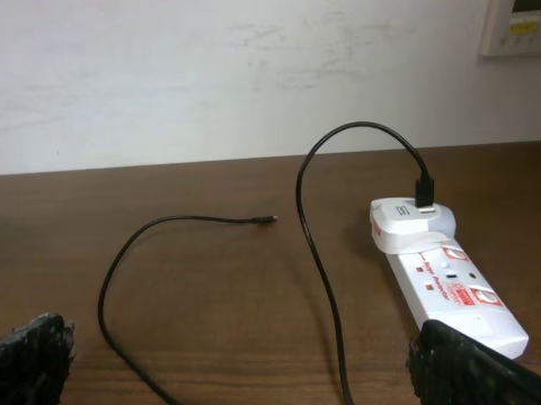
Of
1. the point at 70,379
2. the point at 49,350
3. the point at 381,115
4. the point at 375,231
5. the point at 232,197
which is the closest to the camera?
the point at 49,350

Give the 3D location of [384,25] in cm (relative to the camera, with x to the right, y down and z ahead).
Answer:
(16.2, -25.3, 53.1)

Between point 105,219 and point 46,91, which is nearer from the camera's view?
point 105,219

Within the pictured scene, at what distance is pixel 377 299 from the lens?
13.17 inches

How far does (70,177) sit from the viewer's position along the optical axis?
600mm

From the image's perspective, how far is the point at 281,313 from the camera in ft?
1.065

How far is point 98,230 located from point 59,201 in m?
0.124

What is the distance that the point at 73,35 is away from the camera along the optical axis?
52.1 cm

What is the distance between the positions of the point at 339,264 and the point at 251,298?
9.9 cm

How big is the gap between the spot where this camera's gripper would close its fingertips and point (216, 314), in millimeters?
243

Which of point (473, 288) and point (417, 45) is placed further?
point (417, 45)

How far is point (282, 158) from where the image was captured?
0.620m

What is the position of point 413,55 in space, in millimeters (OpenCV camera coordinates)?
(209, -217, 551)

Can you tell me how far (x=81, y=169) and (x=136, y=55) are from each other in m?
0.228

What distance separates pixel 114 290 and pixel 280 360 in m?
0.183

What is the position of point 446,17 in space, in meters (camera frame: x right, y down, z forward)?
(0.246, -0.260, 0.527)

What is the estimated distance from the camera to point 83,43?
1.730 feet

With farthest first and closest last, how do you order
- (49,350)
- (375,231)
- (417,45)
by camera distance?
(417,45) → (375,231) → (49,350)

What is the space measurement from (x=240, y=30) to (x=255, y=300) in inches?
15.44

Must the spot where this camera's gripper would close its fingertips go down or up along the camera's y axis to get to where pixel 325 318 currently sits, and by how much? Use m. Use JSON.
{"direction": "down", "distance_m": 0.066}

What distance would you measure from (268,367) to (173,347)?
81mm

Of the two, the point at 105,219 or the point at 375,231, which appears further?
the point at 105,219

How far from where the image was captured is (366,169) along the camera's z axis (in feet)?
1.848

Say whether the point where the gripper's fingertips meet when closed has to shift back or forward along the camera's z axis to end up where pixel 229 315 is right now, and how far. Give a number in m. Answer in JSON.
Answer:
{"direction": "forward", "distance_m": 0.229}

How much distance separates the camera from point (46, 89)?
0.557 m

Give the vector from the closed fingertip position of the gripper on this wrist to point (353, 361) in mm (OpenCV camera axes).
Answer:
(69, 86, 186)

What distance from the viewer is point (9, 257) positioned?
0.413 metres
